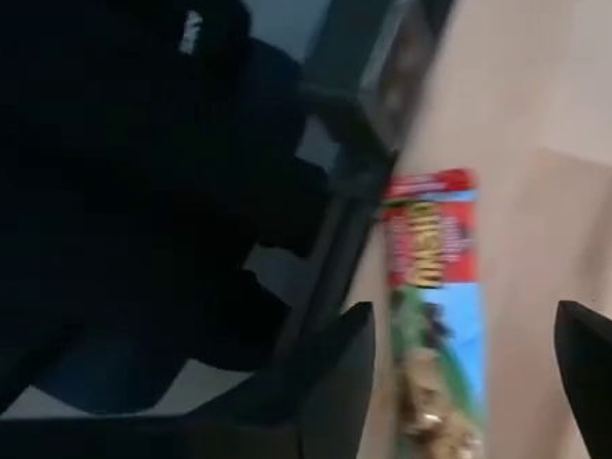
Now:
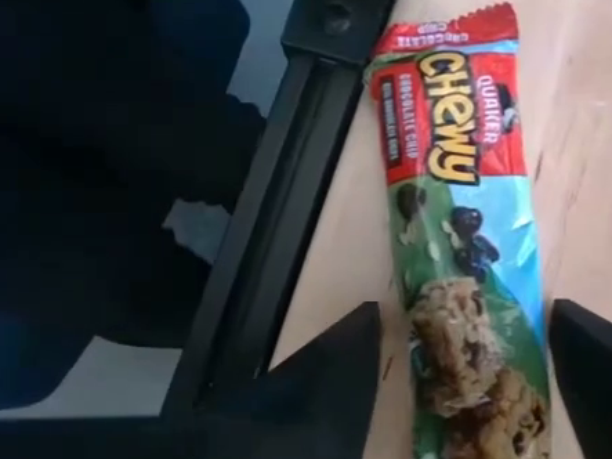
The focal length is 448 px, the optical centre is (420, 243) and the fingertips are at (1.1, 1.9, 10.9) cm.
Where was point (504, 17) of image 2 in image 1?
[463, 177]
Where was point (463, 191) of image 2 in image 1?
[431, 292]
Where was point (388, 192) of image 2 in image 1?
[386, 289]
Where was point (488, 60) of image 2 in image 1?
[453, 206]
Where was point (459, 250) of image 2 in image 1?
[426, 330]
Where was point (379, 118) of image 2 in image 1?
[382, 240]
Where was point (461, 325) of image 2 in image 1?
[422, 378]
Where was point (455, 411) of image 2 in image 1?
[418, 431]
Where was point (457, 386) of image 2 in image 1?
[416, 416]
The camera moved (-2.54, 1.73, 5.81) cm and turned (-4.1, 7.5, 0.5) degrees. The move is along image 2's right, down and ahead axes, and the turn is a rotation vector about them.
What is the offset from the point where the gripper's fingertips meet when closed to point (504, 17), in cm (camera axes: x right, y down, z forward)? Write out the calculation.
Match in image 1: (463, 177)
Lens distortion: small
Corrected for the turn = (463, 177) rotated by (4.1, -7.5, -0.5) degrees = (404, 144)
Parallax in y = 144 − 17 = 127 px
Pixels from centre = 144 − 243 = -99 px
Depth = (focal length × move down − pixels from centre × move ahead) ÷ parallax = (448 × 1.73 − (-99) × 5.81) ÷ 127 = (775.04 − (-575.19)) ÷ 127 = 1350.23 ÷ 127 = 10.6 cm
Right of the camera = (x − centre x) × depth ÷ focal length = (504 − 420) × 10.6 ÷ 448 = 2.0 cm
Down from the camera = (y − centre y) × depth ÷ focal length = (17 − 243) × 10.6 ÷ 448 = -5.3 cm
From the fingertips = (right, down, depth) − fingertips = (2.0, -5.3, 10.6) − (1.1, 1.9, 10.9) = (0.9, -7.2, -0.3) cm
Between the fingers? no
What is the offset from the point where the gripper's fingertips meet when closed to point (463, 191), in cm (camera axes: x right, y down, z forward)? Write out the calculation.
Match in image 1: (431, 292)
Lens distortion: small
Corrected for the turn = (431, 292) rotated by (4.1, -7.5, -0.5) degrees = (373, 260)
Parallax in x = 373 − 463 = -90 px
Pixels from centre = 373 − 420 = -47 px
Depth = (focal length × move right − pixels from centre × move ahead) ÷ parallax = (448 × (-2.54) − (-47) × 5.81) ÷ (-90) = (-1137.92 − (-273.07)) ÷ (-90) = -864.85 ÷ (-90) = 9.6 cm
Right of the camera = (x − centre x) × depth ÷ focal length = (463 − 420) × 9.6 ÷ 448 = 0.9 cm
Down from the camera = (y − centre y) × depth ÷ focal length = (191 − 243) × 9.6 ÷ 448 = -1.1 cm
From the fingertips = (right, down, depth) − fingertips = (0.9, -1.1, 9.6) − (1.1, 1.9, 10.9) = (-0.2, -3.0, -1.3) cm
Between the fingers? no
